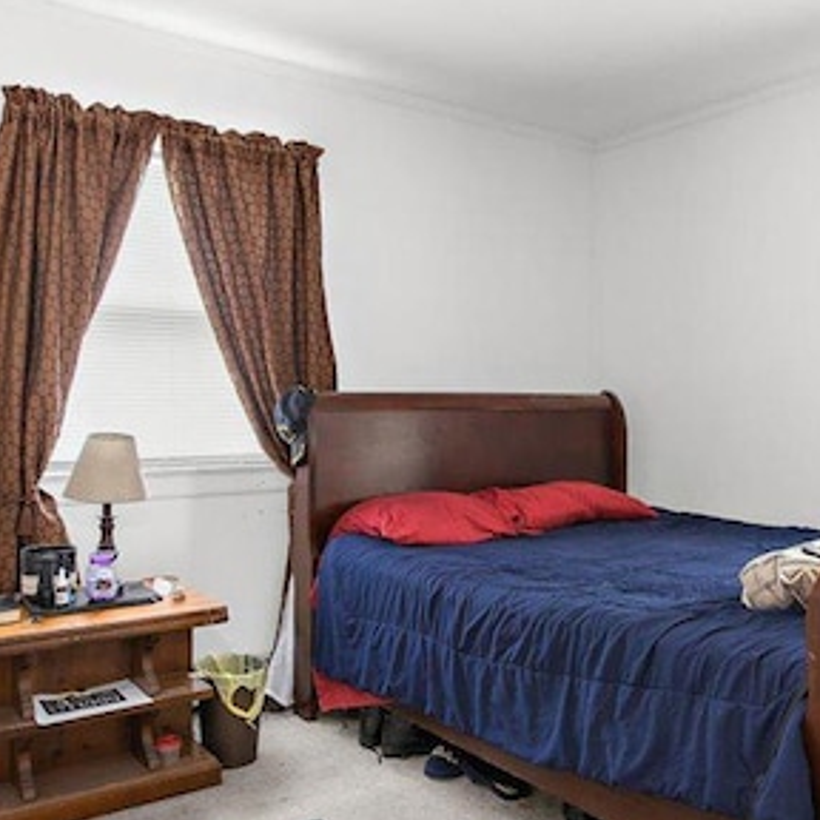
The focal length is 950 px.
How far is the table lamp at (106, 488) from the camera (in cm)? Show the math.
Edge pixels: (104, 431), (105, 552)
Real size ≈ 37.6 cm
Size in the image = √((105 − 104)² + (552 − 431)²) = 121 px
Distance from the camera = focal length × real size ÷ size in the image = 950 × 37.6 ÷ 121 = 295.2 cm
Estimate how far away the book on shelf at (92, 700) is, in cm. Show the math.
Edge pixels: (33, 713), (148, 694)
Real size ≈ 34.8 cm
Size in the image = √((148 − 33)² + (713 − 694)²) = 117 px
Distance from the camera = focal length × real size ÷ size in the image = 950 × 34.8 ÷ 117 = 282.6 cm
